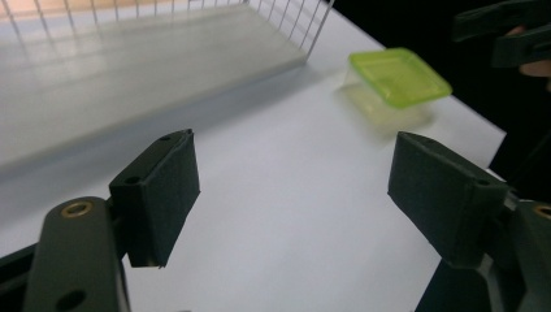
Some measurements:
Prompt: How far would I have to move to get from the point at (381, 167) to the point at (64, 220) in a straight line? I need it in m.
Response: ~0.339 metres

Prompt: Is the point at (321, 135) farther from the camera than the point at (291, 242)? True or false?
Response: true

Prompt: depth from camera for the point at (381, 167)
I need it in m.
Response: ~0.352 metres

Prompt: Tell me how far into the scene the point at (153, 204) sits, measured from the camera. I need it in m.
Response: ~0.075 metres

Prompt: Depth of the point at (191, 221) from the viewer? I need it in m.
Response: ~0.240 metres

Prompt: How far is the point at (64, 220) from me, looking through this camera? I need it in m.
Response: ~0.066 metres

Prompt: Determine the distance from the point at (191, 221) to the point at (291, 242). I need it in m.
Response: ~0.090 metres

